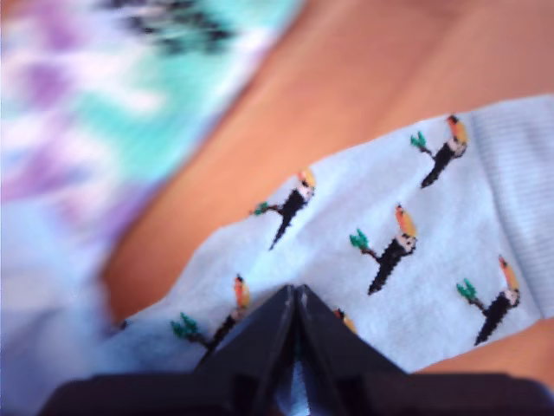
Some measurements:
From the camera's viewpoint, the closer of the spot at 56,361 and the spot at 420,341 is the spot at 56,361.
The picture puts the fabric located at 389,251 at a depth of 13.1 centimeters.
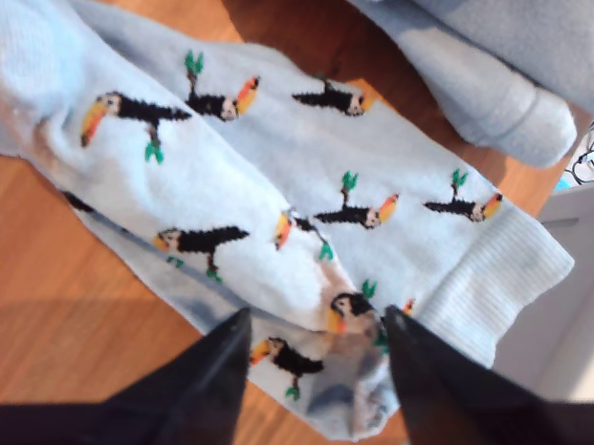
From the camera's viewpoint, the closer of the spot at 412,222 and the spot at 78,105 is the spot at 78,105.
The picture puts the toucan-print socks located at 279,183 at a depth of 14.5 centimeters.
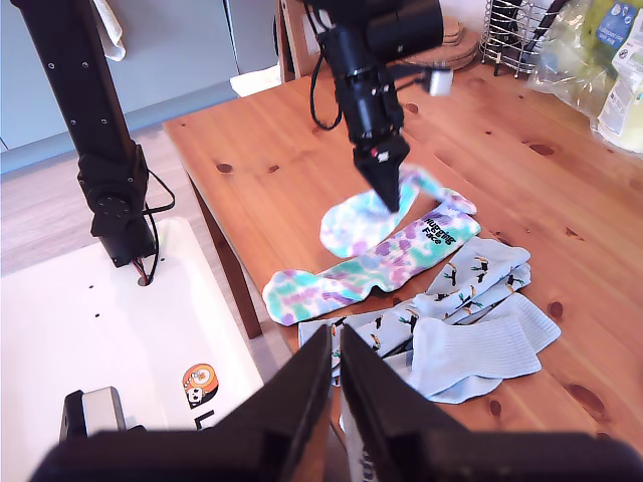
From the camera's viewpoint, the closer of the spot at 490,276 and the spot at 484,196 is the spot at 490,276.
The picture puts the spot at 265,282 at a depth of 59.3 centimeters.
